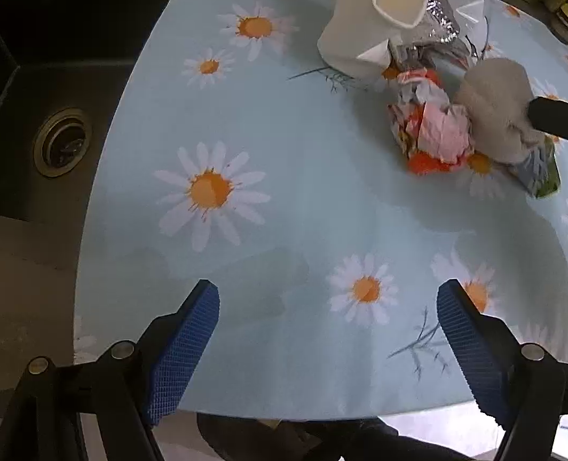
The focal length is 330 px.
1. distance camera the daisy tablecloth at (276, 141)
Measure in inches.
about 7.7 inches
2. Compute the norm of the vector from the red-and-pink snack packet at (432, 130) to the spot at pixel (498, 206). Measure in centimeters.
about 9.2 centimeters
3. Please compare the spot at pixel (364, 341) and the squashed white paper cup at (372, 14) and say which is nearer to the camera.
the squashed white paper cup at (372, 14)
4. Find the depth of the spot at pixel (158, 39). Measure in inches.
about 8.1 inches
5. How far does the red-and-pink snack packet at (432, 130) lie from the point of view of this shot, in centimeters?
about 15.9 centimeters
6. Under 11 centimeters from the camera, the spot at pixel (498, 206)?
no
